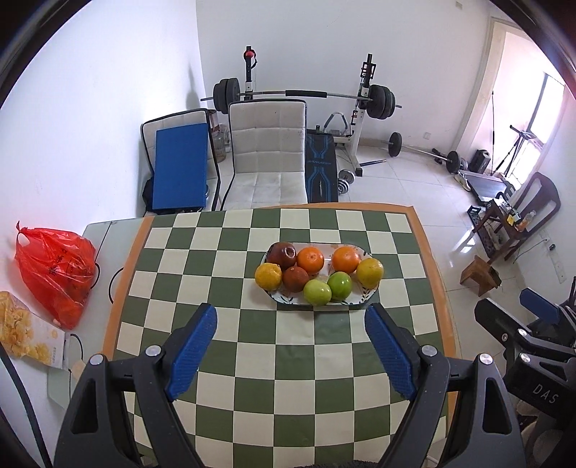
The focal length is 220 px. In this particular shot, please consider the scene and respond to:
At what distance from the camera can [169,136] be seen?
3.058 feet

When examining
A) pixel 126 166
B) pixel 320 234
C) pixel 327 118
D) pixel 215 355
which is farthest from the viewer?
pixel 327 118

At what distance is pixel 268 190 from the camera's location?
115.1cm

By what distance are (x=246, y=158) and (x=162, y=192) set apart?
0.502 meters

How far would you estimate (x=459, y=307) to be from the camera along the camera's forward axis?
46.82 inches

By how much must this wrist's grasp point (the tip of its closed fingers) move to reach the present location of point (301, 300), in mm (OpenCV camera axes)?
(27, 88, 337)

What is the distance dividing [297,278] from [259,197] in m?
0.752

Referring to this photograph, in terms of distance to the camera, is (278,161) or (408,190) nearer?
(278,161)

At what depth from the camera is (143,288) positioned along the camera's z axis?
1.594 feet

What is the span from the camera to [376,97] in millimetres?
1478

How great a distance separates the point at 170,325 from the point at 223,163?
1915 millimetres

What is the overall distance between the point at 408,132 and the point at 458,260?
1642mm

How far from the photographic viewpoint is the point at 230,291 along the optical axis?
496mm

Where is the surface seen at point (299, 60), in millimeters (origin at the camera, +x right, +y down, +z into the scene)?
(92, -1691, 1513)

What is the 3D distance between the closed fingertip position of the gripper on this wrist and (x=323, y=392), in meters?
0.362

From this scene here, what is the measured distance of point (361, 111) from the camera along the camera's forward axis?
169.7cm

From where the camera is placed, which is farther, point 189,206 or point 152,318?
point 189,206

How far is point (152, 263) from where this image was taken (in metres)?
0.529

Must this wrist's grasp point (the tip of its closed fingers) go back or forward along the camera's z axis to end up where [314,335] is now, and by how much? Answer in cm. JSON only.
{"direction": "forward", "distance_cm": 31.0}

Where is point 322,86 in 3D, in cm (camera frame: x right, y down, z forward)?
(32.5, -153.1, 173.1)

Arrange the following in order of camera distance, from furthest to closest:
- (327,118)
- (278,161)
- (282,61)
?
(327,118), (282,61), (278,161)

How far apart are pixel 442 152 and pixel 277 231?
295.7 centimetres

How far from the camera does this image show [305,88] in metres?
1.752

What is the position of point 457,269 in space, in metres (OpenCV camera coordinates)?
(1.334, 0.199, 1.371)

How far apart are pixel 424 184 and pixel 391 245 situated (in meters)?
1.903

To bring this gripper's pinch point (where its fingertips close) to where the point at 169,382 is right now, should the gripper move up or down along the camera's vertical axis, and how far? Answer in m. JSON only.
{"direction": "down", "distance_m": 0.017}
